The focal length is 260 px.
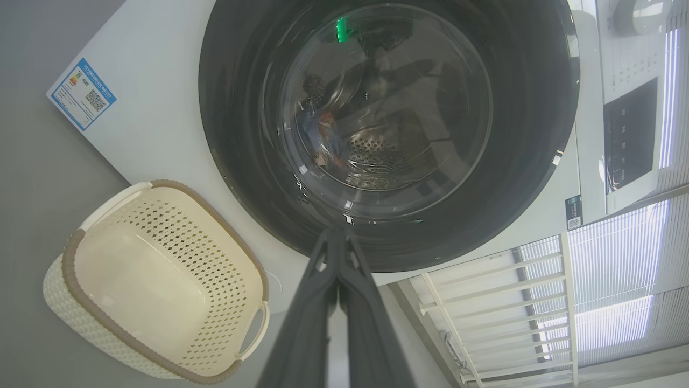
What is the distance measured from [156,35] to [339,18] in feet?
0.792

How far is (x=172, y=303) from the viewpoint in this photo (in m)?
0.464

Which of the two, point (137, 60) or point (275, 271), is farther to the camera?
point (275, 271)

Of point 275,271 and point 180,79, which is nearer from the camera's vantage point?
point 180,79

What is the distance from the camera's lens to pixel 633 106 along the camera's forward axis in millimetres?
327

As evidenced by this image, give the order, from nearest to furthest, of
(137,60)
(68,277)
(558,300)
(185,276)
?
1. (68,277)
2. (137,60)
3. (185,276)
4. (558,300)

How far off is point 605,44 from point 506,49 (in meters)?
0.130

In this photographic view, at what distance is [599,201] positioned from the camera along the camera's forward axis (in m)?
0.394

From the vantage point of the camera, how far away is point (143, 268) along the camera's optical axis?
0.447 m

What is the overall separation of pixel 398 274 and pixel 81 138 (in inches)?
23.88

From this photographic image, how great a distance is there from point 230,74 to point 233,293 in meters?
0.398

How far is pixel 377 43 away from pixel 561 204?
368mm

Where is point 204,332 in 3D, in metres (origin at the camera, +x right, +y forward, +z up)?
(-0.249, 0.460, -0.257)

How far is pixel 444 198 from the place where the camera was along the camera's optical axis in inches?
16.00

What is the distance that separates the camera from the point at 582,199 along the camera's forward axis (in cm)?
39.3

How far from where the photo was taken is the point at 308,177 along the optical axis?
17.00 inches

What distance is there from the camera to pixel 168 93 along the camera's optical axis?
0.369 meters

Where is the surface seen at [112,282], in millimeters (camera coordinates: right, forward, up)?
(-362, 397, -148)

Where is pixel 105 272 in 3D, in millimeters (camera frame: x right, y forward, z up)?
(-371, 394, -131)

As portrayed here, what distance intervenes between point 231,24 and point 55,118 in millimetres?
368

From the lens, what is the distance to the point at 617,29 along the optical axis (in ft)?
0.929

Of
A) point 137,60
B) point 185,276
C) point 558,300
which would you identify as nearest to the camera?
point 137,60

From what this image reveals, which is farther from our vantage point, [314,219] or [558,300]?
[558,300]
